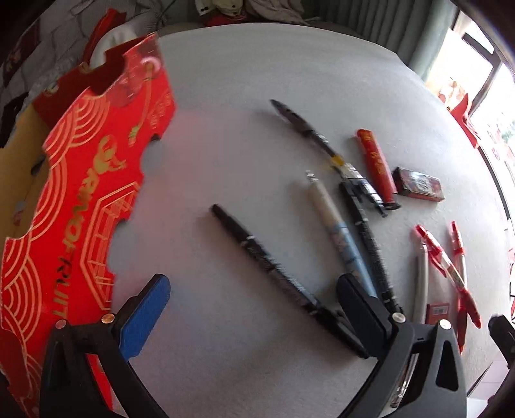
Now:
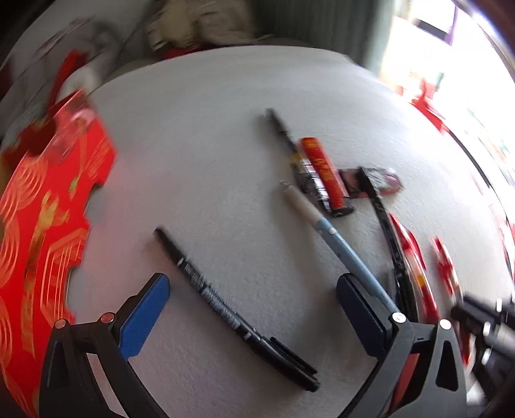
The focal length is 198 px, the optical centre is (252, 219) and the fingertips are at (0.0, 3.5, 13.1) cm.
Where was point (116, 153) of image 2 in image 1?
[176, 107]
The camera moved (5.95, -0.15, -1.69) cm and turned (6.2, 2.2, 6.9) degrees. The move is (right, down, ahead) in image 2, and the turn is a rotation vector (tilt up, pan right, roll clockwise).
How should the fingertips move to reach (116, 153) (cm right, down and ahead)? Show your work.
Match in image 1: (176, 107)
Lens distortion: too large to triangulate
Estimated depth ≈ 16.8 cm
Right of the camera ≈ -14.7 cm
Down from the camera ≈ -7.2 cm
From the fingertips = (right, down, depth) − fingertips = (-14.7, -7.2, 16.8) − (0.0, 3.5, 13.1) = (-14.7, -10.7, 3.7) cm
If I closed now, would that point be between the fingertips? no
